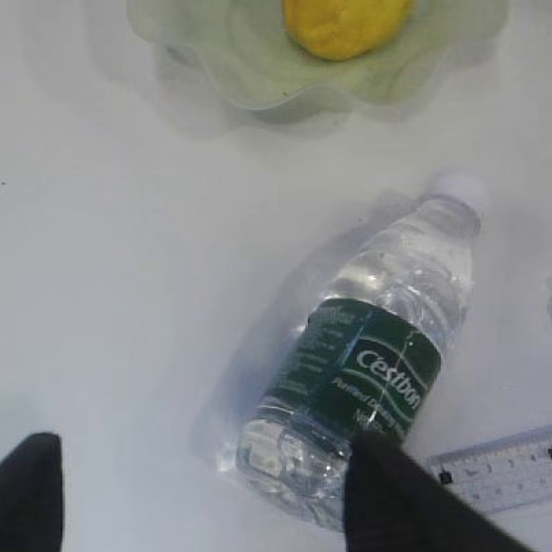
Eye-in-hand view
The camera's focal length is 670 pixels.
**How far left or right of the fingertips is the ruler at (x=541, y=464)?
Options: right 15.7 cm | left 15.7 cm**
right 15.7 cm

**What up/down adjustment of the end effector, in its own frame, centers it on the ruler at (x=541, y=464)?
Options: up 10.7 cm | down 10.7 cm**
down 10.7 cm

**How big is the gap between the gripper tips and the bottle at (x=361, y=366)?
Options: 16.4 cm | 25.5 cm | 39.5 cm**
16.4 cm

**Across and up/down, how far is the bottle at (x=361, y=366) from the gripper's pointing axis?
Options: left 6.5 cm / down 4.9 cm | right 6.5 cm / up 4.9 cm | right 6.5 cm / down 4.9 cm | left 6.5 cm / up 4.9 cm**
right 6.5 cm / down 4.9 cm

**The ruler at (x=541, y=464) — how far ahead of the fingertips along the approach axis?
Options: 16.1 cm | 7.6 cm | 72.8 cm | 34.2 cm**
16.1 cm

